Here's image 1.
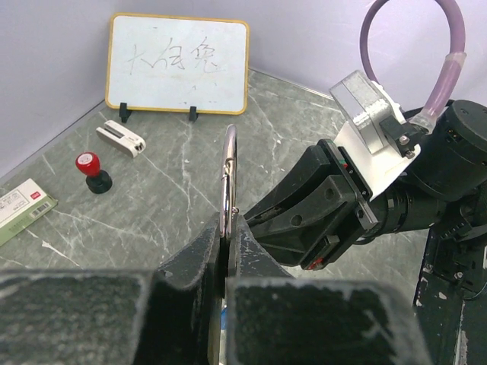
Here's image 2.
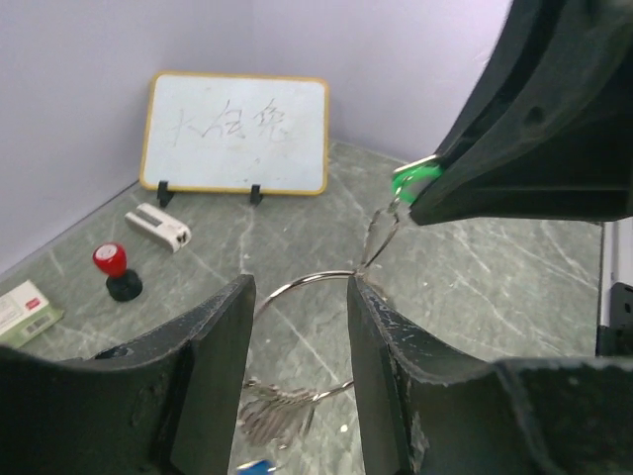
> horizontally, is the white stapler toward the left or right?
Left.
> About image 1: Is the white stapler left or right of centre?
Left.
